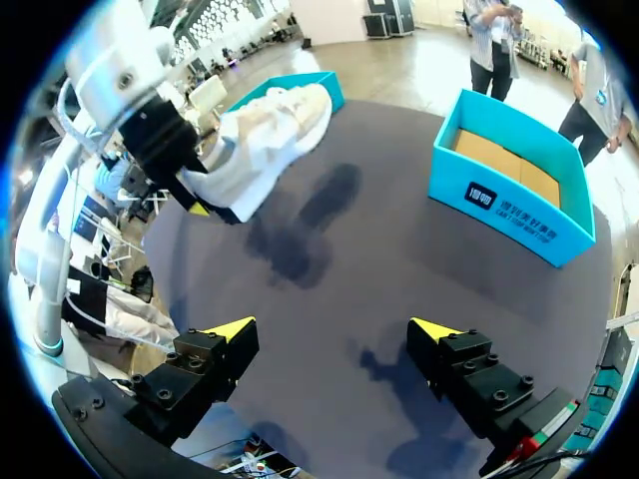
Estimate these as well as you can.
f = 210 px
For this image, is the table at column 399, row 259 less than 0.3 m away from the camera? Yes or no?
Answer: no
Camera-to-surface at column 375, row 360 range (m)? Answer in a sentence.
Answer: It's roughly 0.318 m from the lens.
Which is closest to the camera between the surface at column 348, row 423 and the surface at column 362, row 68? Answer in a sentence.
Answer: Pretty sure it's the surface at column 348, row 423.
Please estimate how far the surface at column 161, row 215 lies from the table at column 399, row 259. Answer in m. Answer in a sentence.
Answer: It's about 1.013 m.
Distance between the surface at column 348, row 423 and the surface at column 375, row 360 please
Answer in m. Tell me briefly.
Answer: Around 0.137 m.
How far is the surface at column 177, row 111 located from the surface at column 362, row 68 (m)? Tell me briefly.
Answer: About 3.569 m, straight-line.
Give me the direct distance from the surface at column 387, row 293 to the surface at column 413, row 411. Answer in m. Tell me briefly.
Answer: Roughly 0.229 m.
